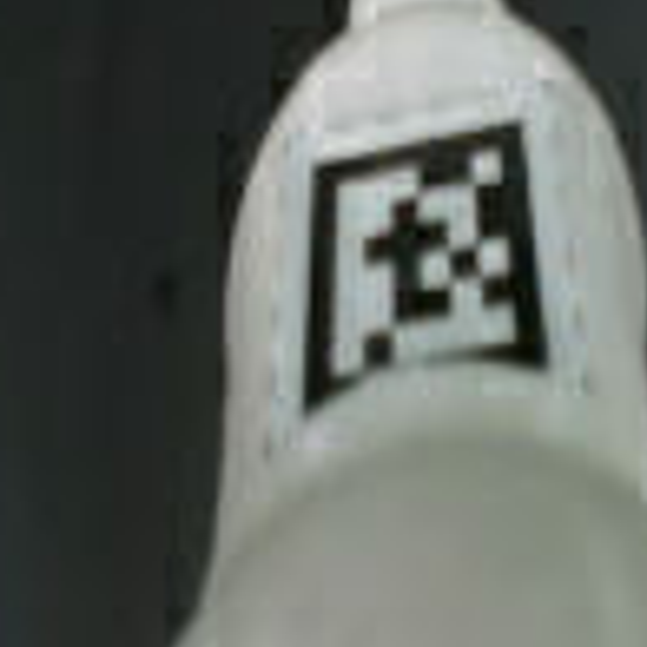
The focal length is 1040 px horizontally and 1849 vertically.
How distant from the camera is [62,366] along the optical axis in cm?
20.8

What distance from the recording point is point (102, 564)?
0.673 feet

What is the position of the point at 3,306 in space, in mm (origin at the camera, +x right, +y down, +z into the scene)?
(-62, -2, 209)

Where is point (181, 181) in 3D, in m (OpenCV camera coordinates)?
(-0.029, -0.016, 0.213)

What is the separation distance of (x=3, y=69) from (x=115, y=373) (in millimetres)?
41

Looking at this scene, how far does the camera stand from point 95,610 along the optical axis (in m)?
0.204

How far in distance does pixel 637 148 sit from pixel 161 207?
0.100 metres

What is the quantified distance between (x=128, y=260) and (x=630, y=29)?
0.359 feet

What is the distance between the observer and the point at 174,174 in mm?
213

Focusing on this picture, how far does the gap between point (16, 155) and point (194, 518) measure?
0.177 feet

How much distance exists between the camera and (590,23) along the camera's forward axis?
22.1cm

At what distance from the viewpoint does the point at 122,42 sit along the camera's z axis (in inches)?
8.47

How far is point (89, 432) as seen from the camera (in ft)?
0.680

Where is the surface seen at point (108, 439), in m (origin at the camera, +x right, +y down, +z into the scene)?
(-0.042, 0.013, 0.207)

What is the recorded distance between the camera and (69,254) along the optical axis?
0.690 feet

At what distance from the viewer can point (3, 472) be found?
0.675 ft
